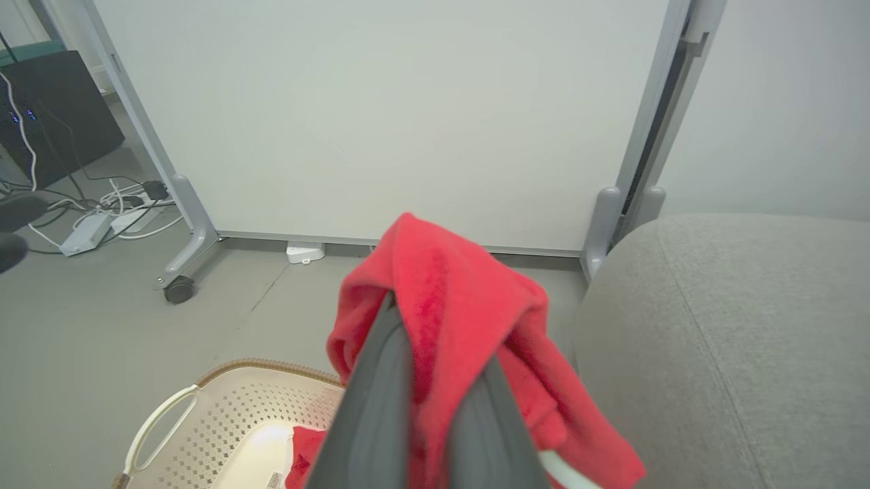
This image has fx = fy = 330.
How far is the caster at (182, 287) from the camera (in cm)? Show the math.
Physical size ≈ 7.1 cm
Edges: (168, 301), (192, 279)
Size in the image = √((192 − 168)² + (301 − 279)²) = 33 px
Depth = focal length × physical size ÷ size in the image = 330 × 7.1 ÷ 33 = 71.0 cm
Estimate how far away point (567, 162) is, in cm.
61.4
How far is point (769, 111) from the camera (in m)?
0.506
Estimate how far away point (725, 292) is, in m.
0.276
